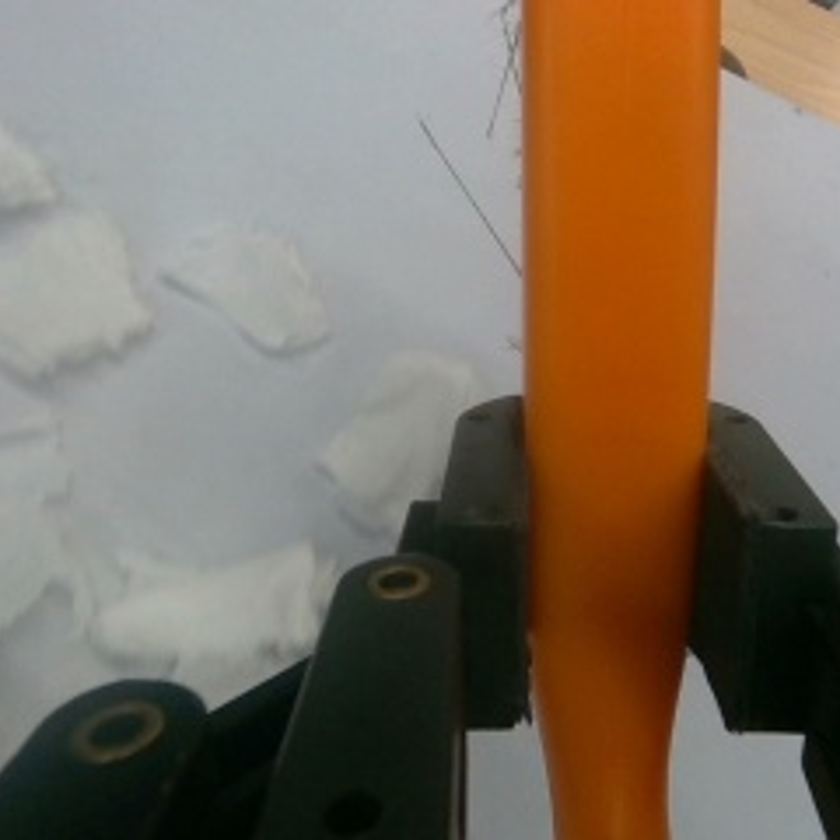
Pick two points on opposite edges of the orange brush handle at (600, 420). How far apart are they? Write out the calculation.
Actual span ≈ 2.1 cm
Edges: (526, 420), (705, 420)
Span in pixels = 705 - 526 = 179 px
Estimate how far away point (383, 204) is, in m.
0.261
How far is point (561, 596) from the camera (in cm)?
9.1
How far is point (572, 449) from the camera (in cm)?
8.8
